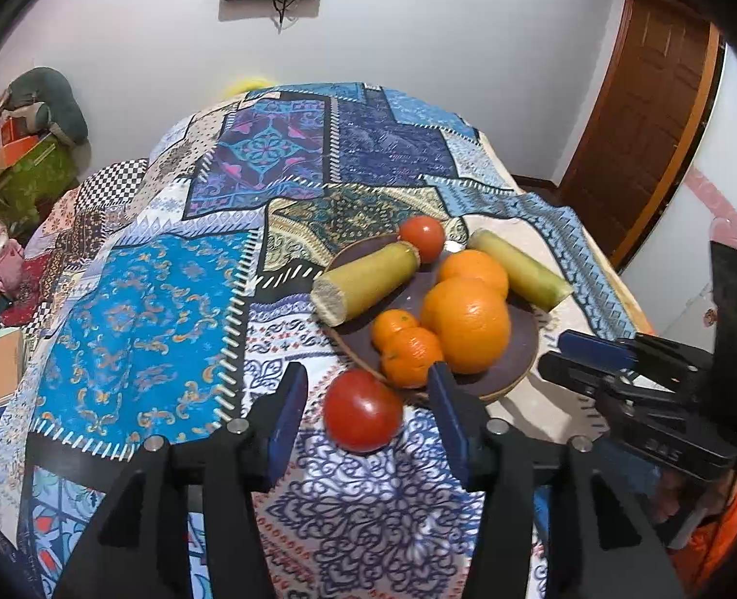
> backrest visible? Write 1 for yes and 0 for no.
0
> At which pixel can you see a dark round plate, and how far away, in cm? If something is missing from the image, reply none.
(513, 378), 19.8 cm
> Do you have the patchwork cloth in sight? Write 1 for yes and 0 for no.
1
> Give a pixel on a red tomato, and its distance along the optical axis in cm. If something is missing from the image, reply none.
(422, 238), 27.5 cm
